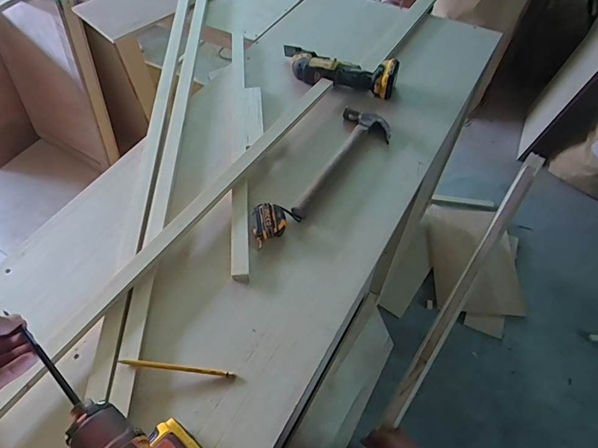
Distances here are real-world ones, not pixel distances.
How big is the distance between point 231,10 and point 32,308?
978 mm

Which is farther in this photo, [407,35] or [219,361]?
[407,35]

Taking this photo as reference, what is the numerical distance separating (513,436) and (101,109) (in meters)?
1.987

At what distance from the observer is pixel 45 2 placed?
1.316m

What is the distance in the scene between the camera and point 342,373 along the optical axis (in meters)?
1.225

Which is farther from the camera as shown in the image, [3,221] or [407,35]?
[3,221]

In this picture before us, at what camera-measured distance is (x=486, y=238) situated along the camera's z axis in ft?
2.515

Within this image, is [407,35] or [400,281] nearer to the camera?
[407,35]

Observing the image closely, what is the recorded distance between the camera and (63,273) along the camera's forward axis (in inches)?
27.76

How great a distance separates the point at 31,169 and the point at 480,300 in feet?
7.235

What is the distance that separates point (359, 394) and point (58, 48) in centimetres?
166.6

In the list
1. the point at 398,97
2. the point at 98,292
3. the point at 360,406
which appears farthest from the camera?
the point at 360,406

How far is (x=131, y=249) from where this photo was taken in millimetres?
716

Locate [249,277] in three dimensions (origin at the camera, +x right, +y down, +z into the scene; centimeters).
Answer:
(-8.7, 9.4, 68.2)

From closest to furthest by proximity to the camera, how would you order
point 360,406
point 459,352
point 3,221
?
point 360,406, point 459,352, point 3,221

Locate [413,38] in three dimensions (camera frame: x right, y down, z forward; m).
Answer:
(0.320, -0.519, 1.105)

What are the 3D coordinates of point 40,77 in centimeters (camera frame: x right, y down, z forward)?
(-114.0, -64.9, 169.4)

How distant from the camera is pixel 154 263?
700mm

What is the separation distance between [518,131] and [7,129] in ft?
8.573

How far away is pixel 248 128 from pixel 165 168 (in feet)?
0.668

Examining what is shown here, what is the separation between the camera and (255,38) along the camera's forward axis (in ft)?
3.612

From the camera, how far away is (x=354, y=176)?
81.6 centimetres

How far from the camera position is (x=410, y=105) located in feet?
2.895
